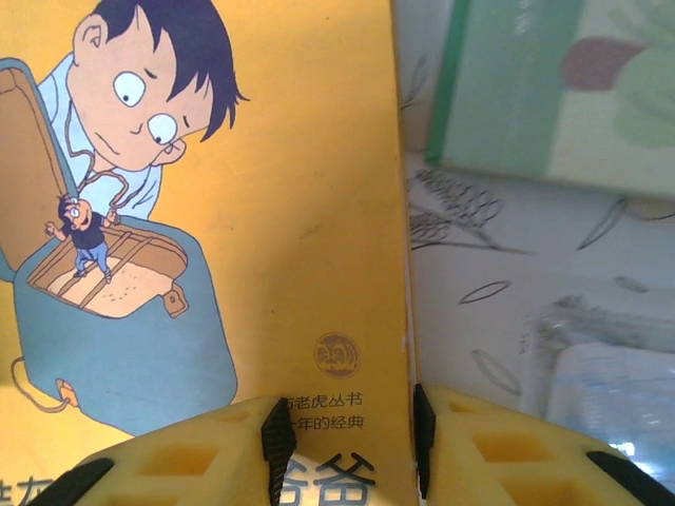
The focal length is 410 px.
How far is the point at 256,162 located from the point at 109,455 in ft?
0.192

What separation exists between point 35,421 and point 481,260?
0.123 meters

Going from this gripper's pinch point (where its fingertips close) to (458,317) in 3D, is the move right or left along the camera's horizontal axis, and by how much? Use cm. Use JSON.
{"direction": "right", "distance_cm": 2.5}

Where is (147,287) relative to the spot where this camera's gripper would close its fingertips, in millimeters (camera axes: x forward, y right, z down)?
(3, -47, -27)

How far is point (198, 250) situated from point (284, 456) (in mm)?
50

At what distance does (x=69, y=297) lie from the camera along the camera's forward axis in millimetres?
102

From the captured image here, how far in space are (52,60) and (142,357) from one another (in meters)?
0.072

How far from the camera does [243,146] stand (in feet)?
0.284

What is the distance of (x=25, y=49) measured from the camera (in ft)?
0.310

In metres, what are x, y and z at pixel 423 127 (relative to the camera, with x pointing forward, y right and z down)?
(0.088, 0.018, -0.027)

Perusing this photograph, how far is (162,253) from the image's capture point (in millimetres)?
94

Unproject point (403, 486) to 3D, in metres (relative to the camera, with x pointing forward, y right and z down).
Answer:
(0.090, 0.014, 0.051)

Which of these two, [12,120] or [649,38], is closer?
[649,38]

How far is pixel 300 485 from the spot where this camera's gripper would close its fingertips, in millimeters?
21

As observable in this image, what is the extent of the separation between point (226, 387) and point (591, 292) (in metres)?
0.082

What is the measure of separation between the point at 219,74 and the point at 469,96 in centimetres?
5.2

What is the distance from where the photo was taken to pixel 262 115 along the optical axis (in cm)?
8.5

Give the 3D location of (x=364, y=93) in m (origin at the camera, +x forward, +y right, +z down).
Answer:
(0.081, 0.005, -0.032)

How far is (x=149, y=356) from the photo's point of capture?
0.098 meters

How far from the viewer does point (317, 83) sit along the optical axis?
82mm

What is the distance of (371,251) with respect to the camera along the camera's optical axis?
8.5 centimetres

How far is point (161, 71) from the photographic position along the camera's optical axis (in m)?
0.088
